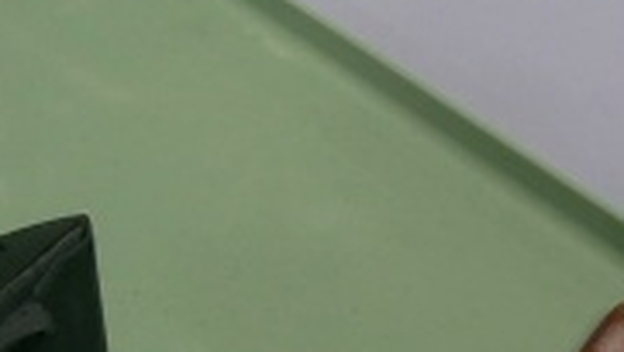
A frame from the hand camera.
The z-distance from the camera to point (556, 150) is 0.23 metres.
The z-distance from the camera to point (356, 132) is 0.24 metres.
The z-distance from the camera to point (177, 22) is 0.27 metres.
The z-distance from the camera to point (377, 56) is 0.25 metres.
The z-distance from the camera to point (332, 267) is 0.21 metres.
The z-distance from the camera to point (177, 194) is 0.23 metres.
